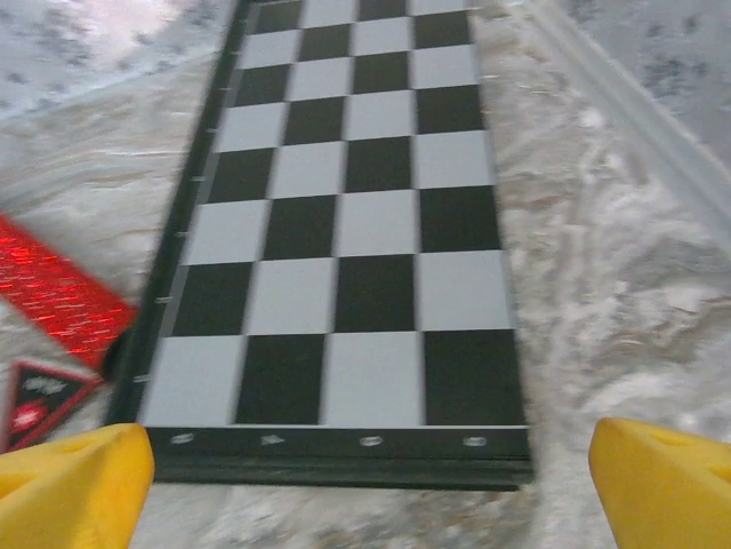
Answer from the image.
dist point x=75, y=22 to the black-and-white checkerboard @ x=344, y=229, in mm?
roughly 336 millimeters
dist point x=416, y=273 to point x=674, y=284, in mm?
roughly 139 millimeters
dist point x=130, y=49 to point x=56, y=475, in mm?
roughly 441 millimeters
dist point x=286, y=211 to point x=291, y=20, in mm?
roughly 182 millimeters
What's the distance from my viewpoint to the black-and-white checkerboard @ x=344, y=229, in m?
0.225 meters.
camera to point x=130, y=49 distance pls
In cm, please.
Point x=130, y=49 sits about 40.2 centimeters away.
